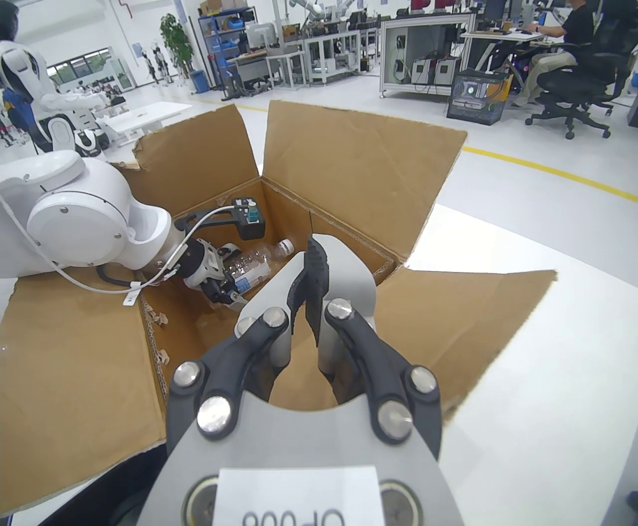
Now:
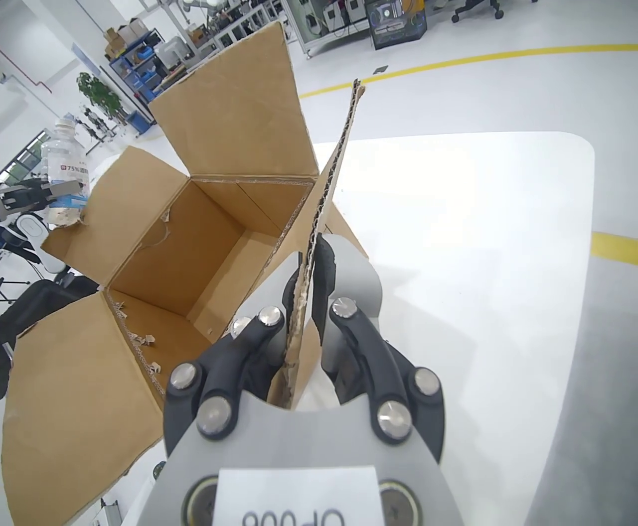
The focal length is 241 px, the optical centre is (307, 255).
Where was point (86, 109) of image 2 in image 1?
[157, 48]
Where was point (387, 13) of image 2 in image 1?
[470, 90]
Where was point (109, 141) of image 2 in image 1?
[164, 86]
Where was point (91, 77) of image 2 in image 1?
[176, 22]
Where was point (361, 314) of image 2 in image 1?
on the gripper
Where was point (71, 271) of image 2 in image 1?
hidden
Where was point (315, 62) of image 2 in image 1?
[386, 103]
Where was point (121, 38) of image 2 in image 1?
[220, 1]
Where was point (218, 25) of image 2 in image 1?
[312, 31]
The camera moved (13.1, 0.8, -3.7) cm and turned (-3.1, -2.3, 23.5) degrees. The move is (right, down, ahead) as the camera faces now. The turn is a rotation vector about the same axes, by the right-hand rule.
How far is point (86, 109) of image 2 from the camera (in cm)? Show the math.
Match in image 1: (157, 48)
Lens distortion: too large to triangulate
Depth by eye: about 488.9 cm
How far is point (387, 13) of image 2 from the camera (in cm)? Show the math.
Match in image 1: (470, 90)
Lens distortion: too large to triangulate
Depth by eye: about 206.7 cm
